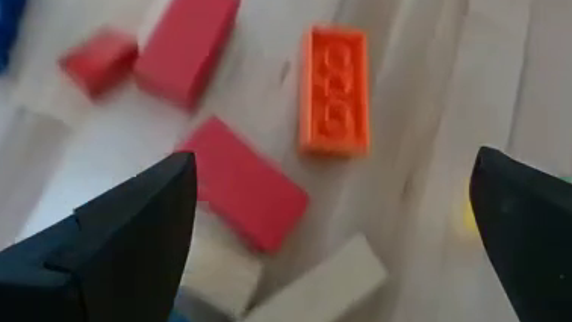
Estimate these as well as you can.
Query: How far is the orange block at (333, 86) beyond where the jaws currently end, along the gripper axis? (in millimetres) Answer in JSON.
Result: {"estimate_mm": 146}
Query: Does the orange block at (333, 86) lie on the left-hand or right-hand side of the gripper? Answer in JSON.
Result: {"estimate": "right"}
